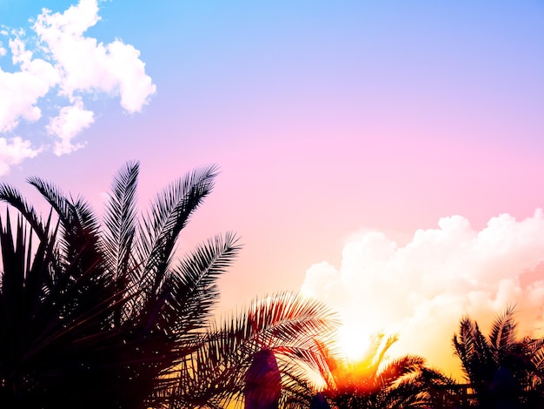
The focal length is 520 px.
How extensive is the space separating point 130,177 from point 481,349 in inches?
500

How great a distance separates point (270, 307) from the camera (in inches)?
291

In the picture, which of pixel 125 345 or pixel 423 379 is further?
pixel 423 379

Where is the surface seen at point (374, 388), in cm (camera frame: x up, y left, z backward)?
(-444, -249, -1255)

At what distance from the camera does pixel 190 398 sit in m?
6.80

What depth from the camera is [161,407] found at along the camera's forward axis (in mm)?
6656

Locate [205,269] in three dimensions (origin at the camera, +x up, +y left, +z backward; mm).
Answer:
(-981, 1007, -7867)

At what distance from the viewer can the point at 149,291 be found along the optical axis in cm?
730

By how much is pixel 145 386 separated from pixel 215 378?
0.97 m

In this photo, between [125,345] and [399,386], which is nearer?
[125,345]

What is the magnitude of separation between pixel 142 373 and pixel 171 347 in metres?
0.46

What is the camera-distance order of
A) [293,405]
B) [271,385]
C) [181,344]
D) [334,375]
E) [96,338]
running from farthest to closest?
[334,375] → [293,405] → [181,344] → [271,385] → [96,338]

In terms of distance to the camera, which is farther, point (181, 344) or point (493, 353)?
point (493, 353)

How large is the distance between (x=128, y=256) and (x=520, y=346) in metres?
13.0

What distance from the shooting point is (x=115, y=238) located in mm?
8305

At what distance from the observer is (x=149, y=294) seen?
7.18 meters

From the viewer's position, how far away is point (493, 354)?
1645 centimetres

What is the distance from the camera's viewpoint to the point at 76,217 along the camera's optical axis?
8180 millimetres

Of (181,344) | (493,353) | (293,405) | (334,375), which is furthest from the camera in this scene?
(493,353)

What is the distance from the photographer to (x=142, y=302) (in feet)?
23.7

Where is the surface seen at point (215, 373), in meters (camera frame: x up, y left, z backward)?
(-2.27, 0.75, -6.96)

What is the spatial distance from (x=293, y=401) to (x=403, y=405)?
5.90 meters

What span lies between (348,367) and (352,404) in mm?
880
